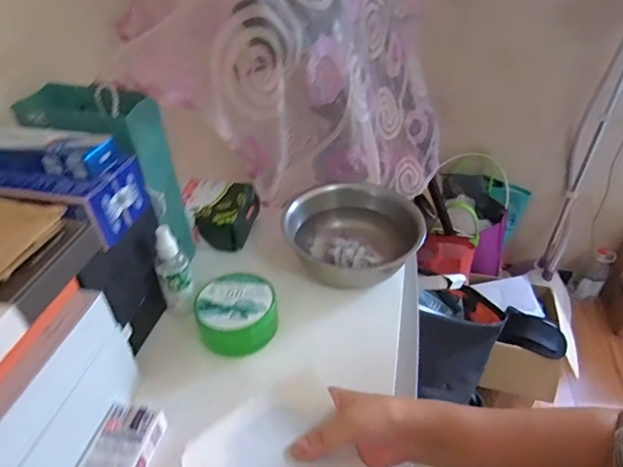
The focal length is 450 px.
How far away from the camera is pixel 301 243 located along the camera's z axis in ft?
2.228

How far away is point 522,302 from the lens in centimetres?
140.2

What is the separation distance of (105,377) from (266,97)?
1.112 feet

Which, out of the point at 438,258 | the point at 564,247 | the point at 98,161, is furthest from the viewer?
the point at 564,247

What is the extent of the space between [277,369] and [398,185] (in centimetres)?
46.2

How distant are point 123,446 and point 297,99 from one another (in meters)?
0.416

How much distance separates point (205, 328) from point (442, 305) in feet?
2.494

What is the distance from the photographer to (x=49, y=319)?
16.37 inches

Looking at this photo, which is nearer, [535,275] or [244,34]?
[244,34]

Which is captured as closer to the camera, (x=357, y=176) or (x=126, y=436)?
(x=126, y=436)

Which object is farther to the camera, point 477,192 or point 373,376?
point 477,192

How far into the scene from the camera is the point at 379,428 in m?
0.397

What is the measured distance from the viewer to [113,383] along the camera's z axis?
19.07 inches

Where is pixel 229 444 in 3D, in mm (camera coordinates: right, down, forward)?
(-67, 174, 377)

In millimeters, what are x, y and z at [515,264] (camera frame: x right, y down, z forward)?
(815, 121, 1713)

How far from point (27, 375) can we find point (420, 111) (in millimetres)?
829

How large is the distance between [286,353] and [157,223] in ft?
0.951

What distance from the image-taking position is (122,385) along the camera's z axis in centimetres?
49.5

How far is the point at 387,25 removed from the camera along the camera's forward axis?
31.29 inches

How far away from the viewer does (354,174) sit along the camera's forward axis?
0.698 metres

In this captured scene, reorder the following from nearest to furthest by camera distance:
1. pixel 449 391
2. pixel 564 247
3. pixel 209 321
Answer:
pixel 209 321
pixel 449 391
pixel 564 247

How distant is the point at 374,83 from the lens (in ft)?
2.604

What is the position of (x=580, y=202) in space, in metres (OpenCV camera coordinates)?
(0.942, -0.107, 1.480)
